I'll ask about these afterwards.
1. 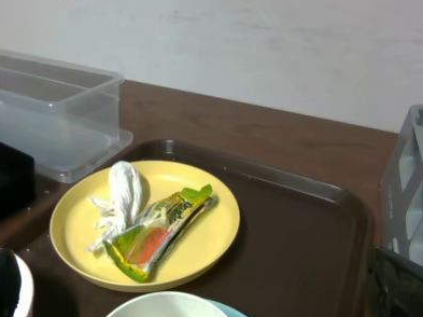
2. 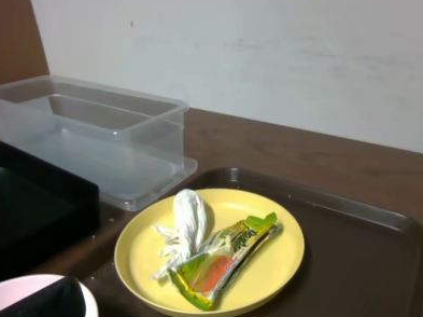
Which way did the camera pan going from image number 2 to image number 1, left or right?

Right

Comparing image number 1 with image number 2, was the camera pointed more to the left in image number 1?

No

